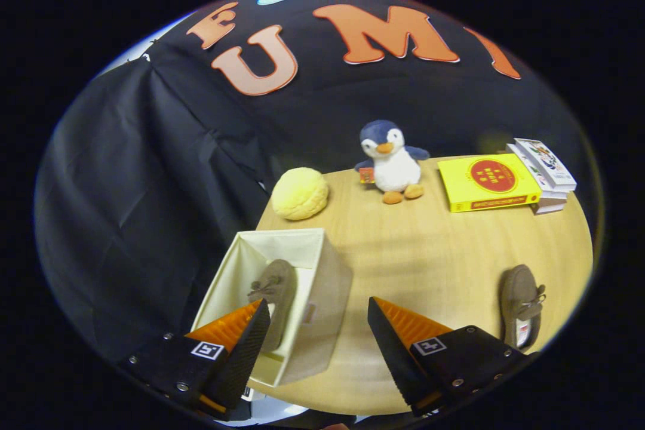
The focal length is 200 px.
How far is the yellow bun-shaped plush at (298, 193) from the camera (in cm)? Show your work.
Real size ≈ 14.8 cm
Edges: (271, 197), (328, 190)
Size in pixels = √((328 - 271)² + (197 - 190)²) = 57 px
Distance = focal length · real size / size in pixels = 200 · 14.8 / 57 = 51.9 cm
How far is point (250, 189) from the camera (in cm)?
93.5
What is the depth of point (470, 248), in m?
0.31
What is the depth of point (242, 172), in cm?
87.7
